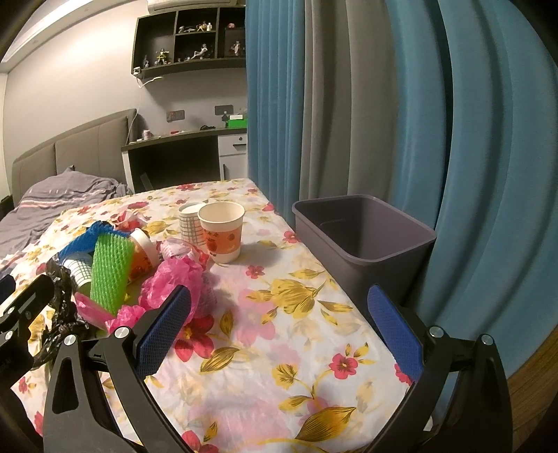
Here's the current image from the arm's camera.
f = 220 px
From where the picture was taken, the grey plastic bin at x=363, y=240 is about 539mm away.
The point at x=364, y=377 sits 164mm from the camera.
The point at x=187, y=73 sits 1441mm from the camera.
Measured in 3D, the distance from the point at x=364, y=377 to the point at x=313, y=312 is 104mm.
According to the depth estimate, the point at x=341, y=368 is 177mm from the camera.
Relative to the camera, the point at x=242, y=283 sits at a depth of 292mm.
